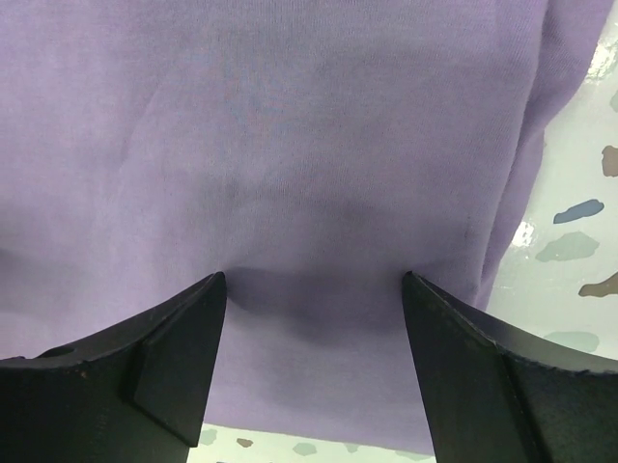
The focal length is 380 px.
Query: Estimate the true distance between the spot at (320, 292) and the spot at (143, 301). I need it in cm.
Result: About 7.9 cm.
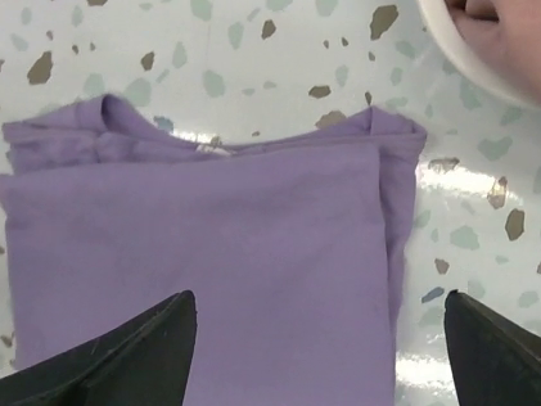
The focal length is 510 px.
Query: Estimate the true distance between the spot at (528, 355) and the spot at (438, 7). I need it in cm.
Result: About 19.3 cm.
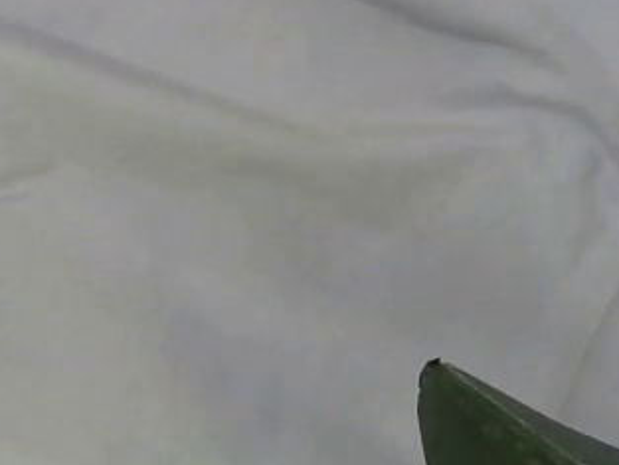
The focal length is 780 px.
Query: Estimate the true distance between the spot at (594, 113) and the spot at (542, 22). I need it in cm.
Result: About 3.5 cm.
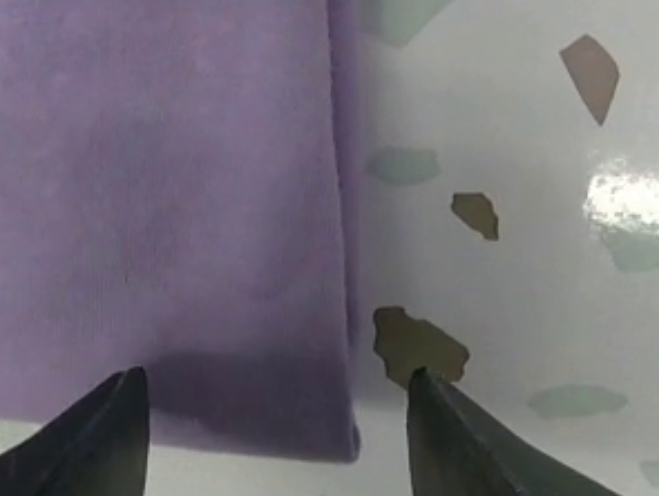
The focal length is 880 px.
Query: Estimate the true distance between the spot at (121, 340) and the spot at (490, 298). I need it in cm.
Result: About 6.7 cm.
